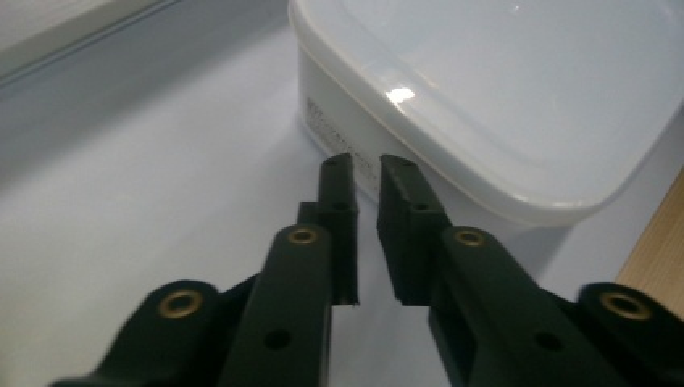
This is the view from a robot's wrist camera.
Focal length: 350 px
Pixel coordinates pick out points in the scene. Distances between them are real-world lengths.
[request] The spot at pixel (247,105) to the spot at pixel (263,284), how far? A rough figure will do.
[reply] Somewhere around 5 inches.
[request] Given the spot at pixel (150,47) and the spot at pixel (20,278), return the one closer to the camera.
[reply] The spot at pixel (20,278) is closer.
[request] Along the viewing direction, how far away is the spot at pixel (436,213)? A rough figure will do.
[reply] It's 3 inches away.
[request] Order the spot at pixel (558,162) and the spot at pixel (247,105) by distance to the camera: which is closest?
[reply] The spot at pixel (558,162) is nearer.
